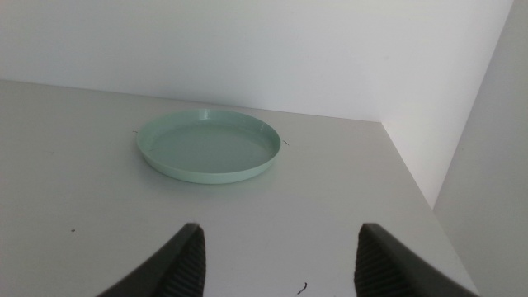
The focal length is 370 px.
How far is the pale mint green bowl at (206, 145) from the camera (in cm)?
46.6
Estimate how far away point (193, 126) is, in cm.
54.7
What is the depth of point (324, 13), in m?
0.57
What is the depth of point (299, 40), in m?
0.59
